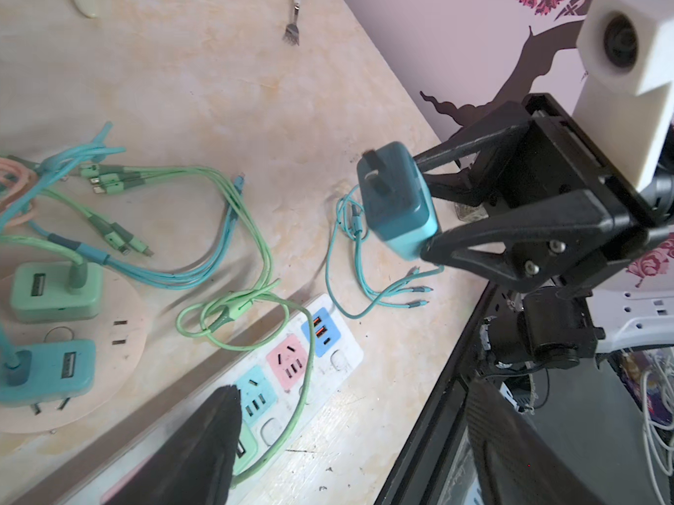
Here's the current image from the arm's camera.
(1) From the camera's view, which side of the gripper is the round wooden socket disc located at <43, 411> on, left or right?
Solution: left
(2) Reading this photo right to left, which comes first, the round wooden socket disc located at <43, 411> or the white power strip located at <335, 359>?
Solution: the white power strip
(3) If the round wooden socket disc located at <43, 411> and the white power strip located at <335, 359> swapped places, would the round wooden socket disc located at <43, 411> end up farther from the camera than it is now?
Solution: yes
